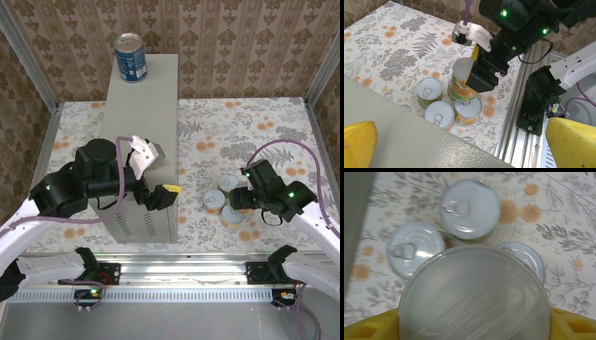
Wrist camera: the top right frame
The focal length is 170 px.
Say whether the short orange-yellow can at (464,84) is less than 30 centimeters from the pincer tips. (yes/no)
yes
